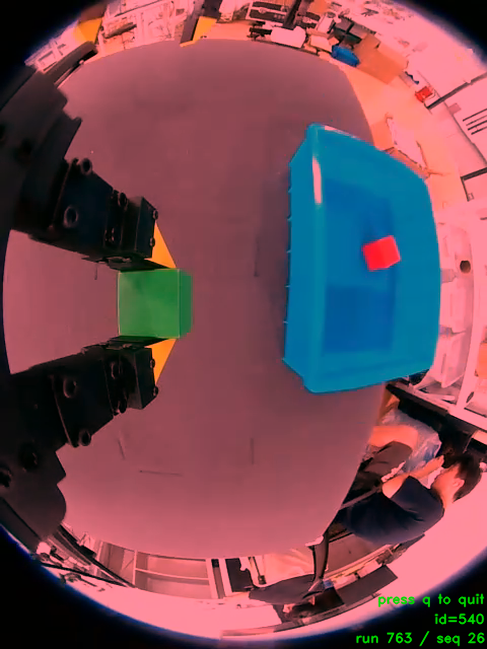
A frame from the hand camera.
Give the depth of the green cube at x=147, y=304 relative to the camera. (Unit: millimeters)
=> The camera is 96 mm from the green cube at x=147, y=304.
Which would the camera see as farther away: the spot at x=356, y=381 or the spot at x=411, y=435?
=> It would be the spot at x=411, y=435.
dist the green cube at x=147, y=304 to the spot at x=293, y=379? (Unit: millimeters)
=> Close to 166 mm.
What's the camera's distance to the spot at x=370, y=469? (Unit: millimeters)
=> About 618 mm.
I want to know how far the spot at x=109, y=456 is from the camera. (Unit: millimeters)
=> 176 mm.
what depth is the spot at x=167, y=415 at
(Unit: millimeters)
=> The spot at x=167, y=415 sits about 189 mm away.
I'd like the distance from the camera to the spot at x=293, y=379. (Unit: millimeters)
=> Somewhere near 211 mm.
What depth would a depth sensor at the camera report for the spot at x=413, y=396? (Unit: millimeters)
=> Around 914 mm.
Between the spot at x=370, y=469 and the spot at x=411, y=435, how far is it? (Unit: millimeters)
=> roughly 272 mm
